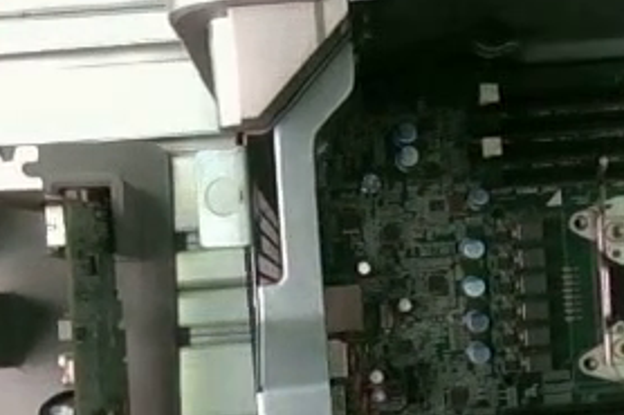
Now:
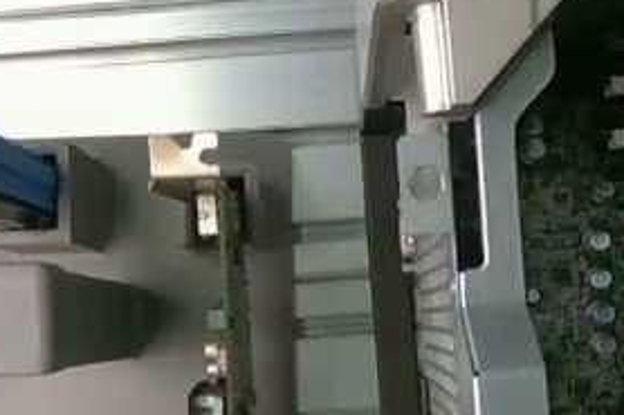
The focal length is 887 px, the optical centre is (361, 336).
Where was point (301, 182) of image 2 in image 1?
[184, 191]
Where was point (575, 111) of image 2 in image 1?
[449, 118]
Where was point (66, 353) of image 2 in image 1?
out of view
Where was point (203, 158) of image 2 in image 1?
[26, 171]
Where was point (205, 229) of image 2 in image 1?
[54, 240]
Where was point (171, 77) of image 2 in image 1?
[53, 86]
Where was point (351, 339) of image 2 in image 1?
[233, 348]
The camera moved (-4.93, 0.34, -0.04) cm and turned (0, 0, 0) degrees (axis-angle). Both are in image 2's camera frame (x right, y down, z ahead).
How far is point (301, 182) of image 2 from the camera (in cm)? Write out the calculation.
Same point in image 1: (184, 191)
Lens distortion: small
Without the rotation = (184, 191) rotated by (0, 0, 0) degrees = (184, 191)
Shift in x = 184 - 301 = -117 px
Pixels from centre = 184 - 361 = -177 px
Depth = (focal length * move right - pixels from centre * move ahead) / shift = (887 * (-4.93) - (-177) * (-0.04)) / (-117) = (-4372.91 - 7.08) / (-117) = -4379.99 / (-117) = 37.4 cm
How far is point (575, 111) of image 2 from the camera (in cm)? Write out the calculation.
Same point in image 1: (449, 118)
Lens distortion: small
Without the rotation = (449, 118) rotated by (0, 0, 0) degrees = (449, 118)
Shift in x = 449 - 575 = -126 px
Pixels from centre = 449 - 361 = 88 px
Depth = (focal length * move right - pixels from centre * move ahead) / shift = (887 * (-4.93) - 88 * (-0.04)) / (-126) = (-4372.91 - (-3.52)) / (-126) = -4369.39 / (-126) = 34.7 cm
